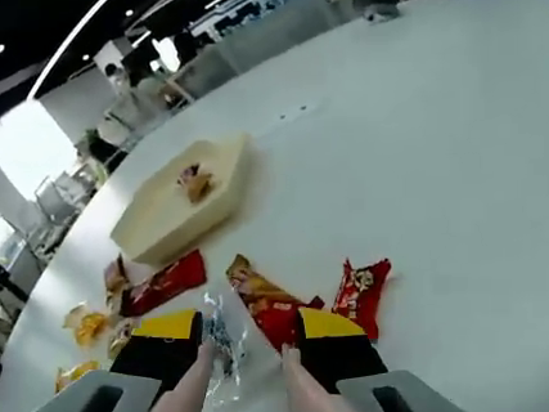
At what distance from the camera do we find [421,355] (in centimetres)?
9.9

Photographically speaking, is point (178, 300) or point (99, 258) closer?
point (178, 300)

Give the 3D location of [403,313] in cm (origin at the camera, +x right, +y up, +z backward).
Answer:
(6.6, -5.5, -11.9)

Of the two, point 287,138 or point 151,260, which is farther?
point 287,138

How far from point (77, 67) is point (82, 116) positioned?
1.287 meters

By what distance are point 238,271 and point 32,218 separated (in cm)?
444.6

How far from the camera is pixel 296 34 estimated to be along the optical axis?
85.6 centimetres

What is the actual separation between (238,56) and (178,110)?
1.199 m

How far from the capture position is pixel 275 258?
0.636ft

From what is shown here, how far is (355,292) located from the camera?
0.416 feet

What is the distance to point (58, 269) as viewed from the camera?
0.447 m

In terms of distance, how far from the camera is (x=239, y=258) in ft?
0.660

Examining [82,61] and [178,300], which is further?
[82,61]

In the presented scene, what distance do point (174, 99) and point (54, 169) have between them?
392.1 centimetres

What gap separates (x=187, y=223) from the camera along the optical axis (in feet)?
0.756

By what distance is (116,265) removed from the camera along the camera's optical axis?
0.277m

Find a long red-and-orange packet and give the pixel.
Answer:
(268,296)

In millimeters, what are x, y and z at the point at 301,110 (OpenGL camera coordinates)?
(40, 133, -364)
